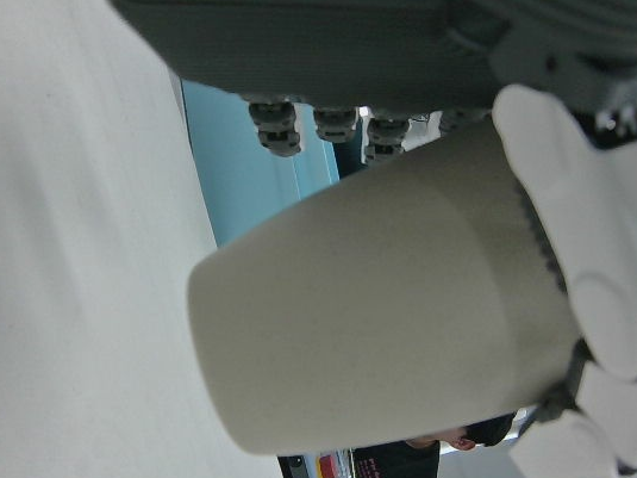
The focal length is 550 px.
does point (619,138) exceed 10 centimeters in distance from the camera no
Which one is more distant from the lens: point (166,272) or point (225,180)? point (225,180)
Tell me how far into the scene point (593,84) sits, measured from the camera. 6.6 centimeters
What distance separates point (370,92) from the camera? 9.3 centimeters
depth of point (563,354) 10.6 centimeters
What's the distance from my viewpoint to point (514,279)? 10.5 centimeters
